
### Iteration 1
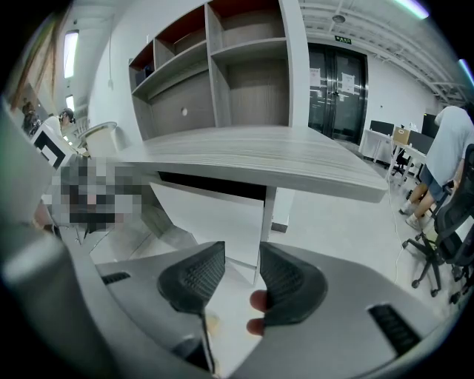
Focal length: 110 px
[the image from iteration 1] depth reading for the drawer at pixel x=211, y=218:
0.16 meters

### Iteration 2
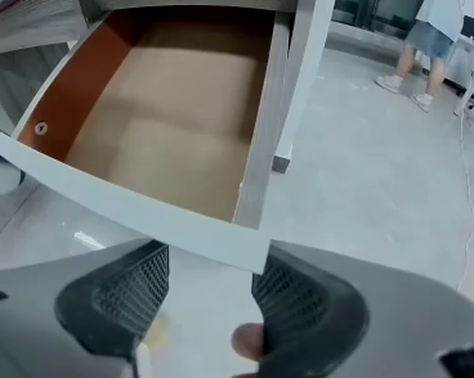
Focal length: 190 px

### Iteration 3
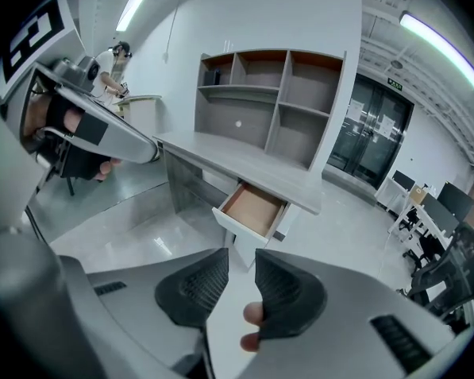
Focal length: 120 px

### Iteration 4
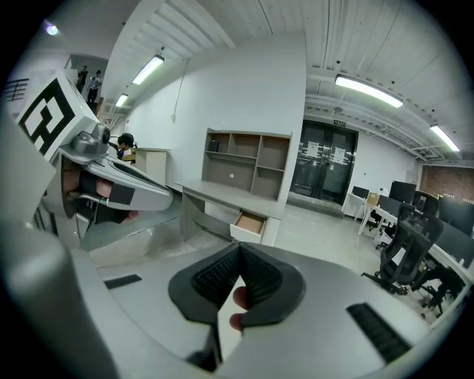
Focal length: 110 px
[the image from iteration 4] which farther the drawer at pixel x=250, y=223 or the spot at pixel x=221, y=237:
the spot at pixel x=221, y=237
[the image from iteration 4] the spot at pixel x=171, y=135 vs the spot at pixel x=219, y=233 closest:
the spot at pixel x=219, y=233
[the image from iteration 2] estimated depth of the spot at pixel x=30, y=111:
0.09 meters
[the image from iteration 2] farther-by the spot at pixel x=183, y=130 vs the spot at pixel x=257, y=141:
0.06 meters
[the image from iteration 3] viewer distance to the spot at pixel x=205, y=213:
1.14 meters
